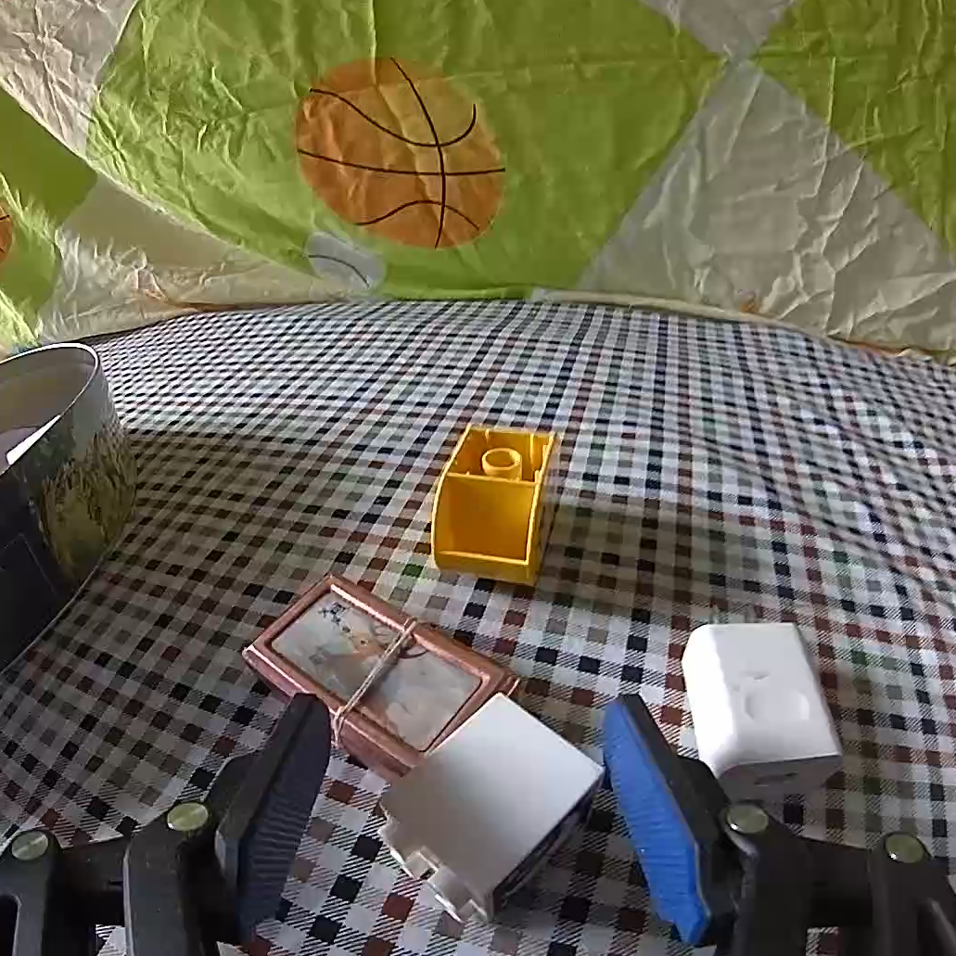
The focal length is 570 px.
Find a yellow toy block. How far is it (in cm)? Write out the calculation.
Pixel: (495, 503)
Edges: (433, 496), (545, 511)
Span in the image = sqrt((545 - 433)^2 + (511 - 496)^2) = 113 px
True span: about 3.5 cm
Depth = focal length * true span / span in the image = 570 * 3.5 / 113 = 17.7 cm
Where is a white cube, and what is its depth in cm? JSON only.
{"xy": [759, 707], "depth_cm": 13.0}
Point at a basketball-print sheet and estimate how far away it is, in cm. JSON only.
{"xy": [402, 151], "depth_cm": 33.1}
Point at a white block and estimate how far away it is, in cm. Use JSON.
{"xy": [490, 805], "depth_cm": 10.9}
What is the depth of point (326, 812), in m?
0.138
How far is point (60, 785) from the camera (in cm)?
14.0
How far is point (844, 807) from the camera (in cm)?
12.4
